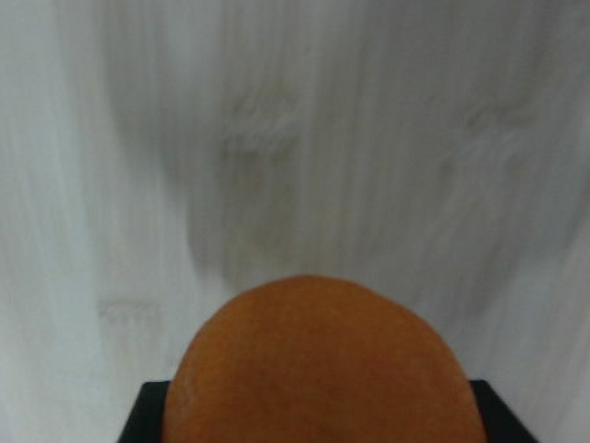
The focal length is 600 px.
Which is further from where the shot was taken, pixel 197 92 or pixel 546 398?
pixel 546 398

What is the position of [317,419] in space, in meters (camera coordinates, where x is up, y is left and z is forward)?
(-0.035, -0.004, 0.110)

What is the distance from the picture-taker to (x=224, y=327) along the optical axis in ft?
0.41

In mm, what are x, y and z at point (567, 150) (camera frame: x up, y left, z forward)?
(18, -69, 156)

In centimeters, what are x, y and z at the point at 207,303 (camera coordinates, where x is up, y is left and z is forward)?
(-2.5, 2.7, 18.3)

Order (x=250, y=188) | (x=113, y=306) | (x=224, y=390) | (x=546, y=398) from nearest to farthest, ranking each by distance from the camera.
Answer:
(x=224, y=390) → (x=250, y=188) → (x=113, y=306) → (x=546, y=398)

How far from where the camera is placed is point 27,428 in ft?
0.70

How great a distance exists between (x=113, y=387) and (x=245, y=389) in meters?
0.11

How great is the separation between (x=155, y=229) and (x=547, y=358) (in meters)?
0.13

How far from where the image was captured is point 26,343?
0.627 ft

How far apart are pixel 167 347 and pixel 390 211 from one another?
8.4cm

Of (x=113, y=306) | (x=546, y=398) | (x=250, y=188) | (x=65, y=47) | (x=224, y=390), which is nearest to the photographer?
(x=224, y=390)

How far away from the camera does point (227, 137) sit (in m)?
0.15

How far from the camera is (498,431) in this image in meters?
0.13

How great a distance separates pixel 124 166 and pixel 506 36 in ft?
0.33

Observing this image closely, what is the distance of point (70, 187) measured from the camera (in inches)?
6.28

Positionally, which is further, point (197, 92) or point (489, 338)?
point (489, 338)

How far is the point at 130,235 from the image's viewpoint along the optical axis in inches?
6.63

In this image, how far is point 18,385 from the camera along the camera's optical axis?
0.662 ft

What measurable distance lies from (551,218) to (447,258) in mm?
30

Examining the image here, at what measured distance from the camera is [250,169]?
0.514 feet

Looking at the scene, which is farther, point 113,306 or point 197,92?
point 113,306

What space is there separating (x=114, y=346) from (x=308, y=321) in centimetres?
9.5
